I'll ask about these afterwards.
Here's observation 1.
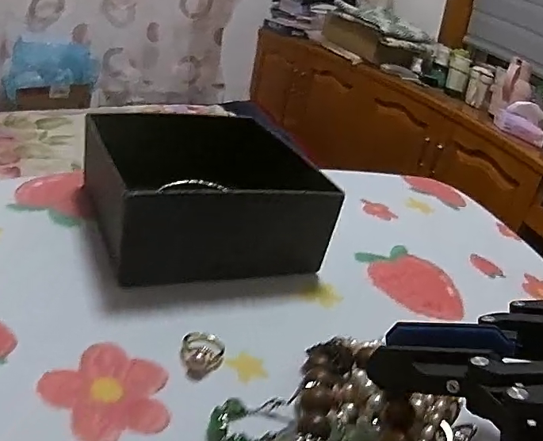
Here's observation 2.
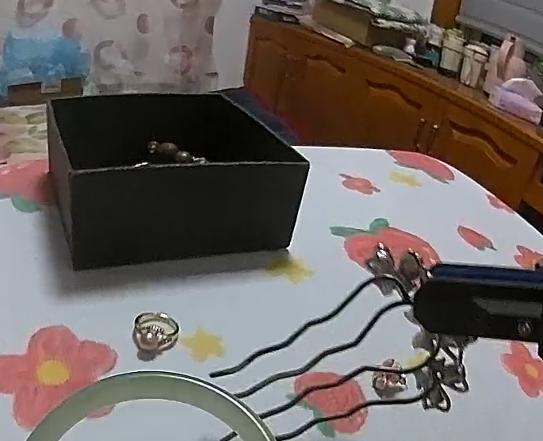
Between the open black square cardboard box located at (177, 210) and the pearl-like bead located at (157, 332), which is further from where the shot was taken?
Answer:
the open black square cardboard box
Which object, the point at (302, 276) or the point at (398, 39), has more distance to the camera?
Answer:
the point at (398, 39)
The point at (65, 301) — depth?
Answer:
21 centimetres
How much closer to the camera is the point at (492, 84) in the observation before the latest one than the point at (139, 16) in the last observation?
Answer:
33 centimetres
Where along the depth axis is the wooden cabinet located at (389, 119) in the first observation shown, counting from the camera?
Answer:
173 centimetres
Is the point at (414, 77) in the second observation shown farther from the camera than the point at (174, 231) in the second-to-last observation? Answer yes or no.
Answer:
yes
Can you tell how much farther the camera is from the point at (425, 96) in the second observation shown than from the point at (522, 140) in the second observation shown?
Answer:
28 centimetres
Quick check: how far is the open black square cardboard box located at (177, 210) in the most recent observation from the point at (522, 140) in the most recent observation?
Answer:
131 centimetres
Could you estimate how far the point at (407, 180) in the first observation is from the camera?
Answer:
53 centimetres
